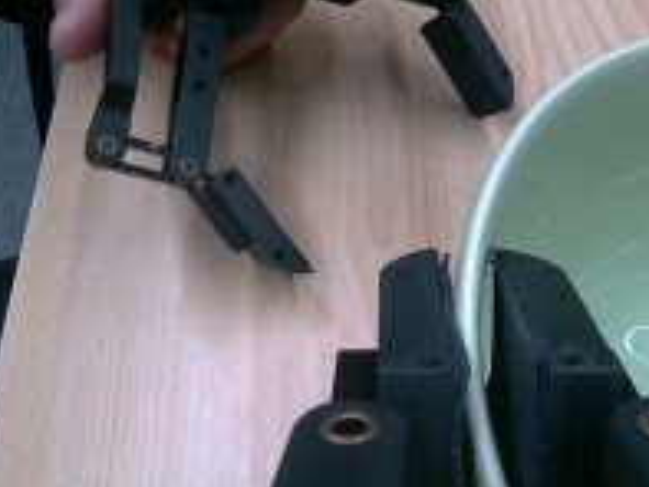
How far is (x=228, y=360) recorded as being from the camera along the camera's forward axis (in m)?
0.23

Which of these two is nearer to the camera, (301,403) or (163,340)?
(301,403)

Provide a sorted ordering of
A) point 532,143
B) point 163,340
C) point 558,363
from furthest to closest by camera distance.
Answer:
point 163,340, point 532,143, point 558,363

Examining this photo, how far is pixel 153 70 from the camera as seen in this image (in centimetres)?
30.6

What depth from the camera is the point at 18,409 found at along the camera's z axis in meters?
0.23

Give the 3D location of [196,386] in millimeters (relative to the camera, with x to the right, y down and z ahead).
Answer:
(-39, 44, 225)

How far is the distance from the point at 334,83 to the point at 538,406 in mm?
232

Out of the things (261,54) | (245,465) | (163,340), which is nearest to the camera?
(245,465)

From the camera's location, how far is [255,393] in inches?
8.66

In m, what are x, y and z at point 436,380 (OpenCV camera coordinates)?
(0.012, 0.014, 0.074)

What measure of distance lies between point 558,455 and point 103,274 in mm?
208

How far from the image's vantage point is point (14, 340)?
246 mm

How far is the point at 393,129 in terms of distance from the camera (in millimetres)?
271

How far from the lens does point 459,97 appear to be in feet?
0.90

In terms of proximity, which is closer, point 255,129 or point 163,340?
point 163,340

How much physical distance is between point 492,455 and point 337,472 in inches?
0.90

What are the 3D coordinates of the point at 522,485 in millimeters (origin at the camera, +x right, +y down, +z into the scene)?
(22, 27, 76)

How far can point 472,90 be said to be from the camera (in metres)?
0.26

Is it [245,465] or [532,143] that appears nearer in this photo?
[532,143]

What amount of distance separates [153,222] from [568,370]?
0.697ft

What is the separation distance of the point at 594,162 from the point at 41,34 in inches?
10.15

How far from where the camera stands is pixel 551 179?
132 millimetres

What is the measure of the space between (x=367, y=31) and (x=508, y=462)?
9.91 inches
